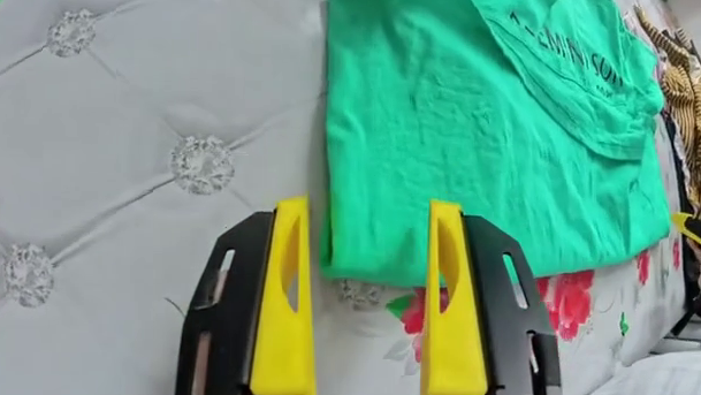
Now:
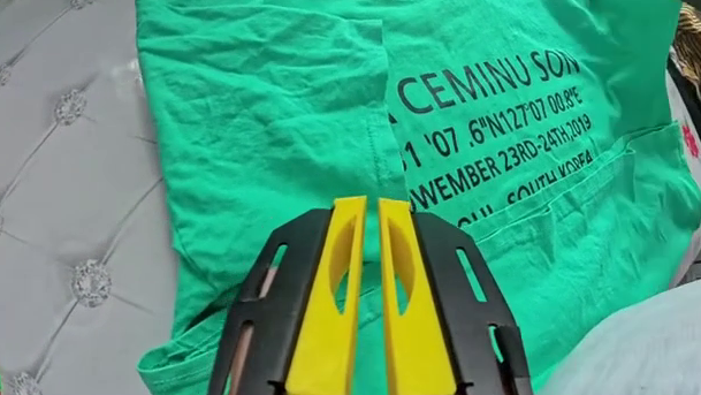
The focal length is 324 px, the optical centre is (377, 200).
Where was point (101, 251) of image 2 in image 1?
[233, 134]
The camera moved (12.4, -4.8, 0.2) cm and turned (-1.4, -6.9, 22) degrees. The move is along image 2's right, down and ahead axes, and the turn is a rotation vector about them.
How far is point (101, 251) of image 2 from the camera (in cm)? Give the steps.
In image 1: (233, 134)
Lens distortion: too large to triangulate
Depth ≈ 17.6 cm
